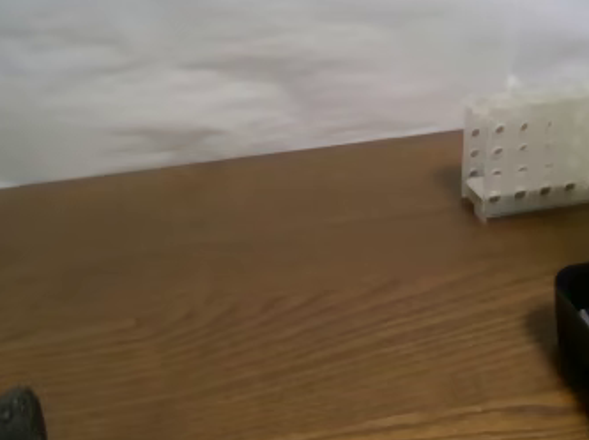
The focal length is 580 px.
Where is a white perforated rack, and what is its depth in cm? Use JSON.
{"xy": [581, 144], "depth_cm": 46.7}
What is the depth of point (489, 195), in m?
0.477
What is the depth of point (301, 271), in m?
0.436
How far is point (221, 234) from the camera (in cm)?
49.1
